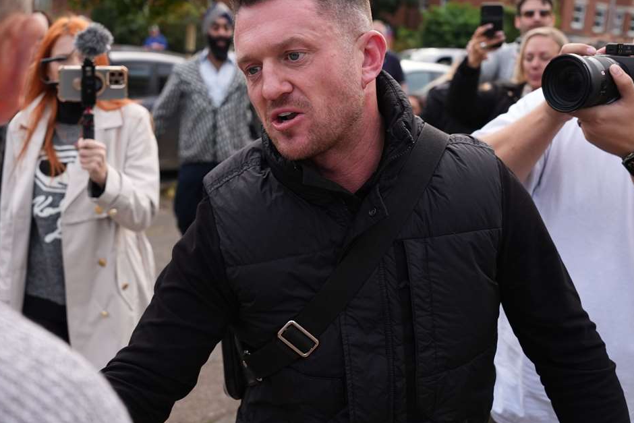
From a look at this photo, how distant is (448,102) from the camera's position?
5053 millimetres

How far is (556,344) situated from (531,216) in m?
0.33

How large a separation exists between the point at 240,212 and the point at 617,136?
1017 mm

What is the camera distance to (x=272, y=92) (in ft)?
6.63

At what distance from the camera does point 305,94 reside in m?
2.03

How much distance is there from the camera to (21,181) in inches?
135

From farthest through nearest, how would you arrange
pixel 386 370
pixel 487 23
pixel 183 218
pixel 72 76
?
1. pixel 183 218
2. pixel 487 23
3. pixel 72 76
4. pixel 386 370

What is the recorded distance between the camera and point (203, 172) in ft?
20.6

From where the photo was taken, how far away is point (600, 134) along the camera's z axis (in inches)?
88.5

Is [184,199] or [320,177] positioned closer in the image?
[320,177]

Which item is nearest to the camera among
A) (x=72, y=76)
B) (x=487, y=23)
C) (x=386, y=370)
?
(x=386, y=370)

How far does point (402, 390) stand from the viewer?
6.35 feet

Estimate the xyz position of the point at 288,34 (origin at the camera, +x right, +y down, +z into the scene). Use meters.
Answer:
(-0.07, -0.43, 2.02)

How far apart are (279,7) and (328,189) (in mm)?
467

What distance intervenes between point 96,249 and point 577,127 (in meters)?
1.97

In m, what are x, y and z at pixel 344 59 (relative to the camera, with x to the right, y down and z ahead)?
(0.07, -0.38, 2.07)

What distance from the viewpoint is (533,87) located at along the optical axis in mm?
4863

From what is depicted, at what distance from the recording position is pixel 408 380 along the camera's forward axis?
1947mm

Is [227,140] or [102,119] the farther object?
[227,140]

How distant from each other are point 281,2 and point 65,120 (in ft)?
5.94

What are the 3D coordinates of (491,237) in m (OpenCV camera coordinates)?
(0.42, 0.06, 2.05)

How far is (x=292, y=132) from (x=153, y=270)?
2.00 meters

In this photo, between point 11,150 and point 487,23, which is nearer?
point 11,150
